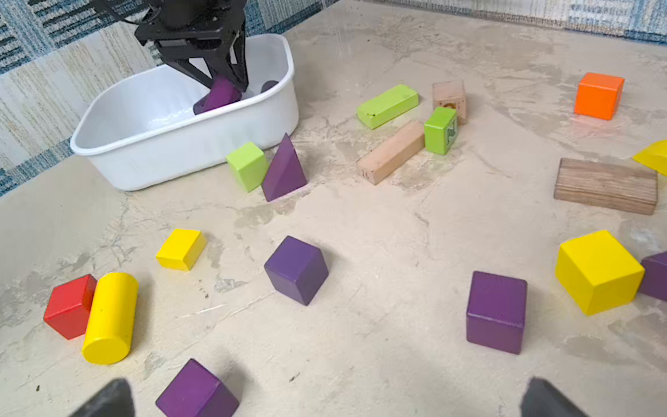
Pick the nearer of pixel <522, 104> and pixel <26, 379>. Pixel <26, 379>
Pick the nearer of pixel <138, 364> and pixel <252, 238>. Pixel <138, 364>
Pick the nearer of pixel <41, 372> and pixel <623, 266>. Pixel <623, 266>
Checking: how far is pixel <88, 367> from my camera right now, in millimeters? ~295 millimetres
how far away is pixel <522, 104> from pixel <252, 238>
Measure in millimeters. ~285 millimetres
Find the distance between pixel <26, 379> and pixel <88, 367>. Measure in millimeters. ~51 millimetres
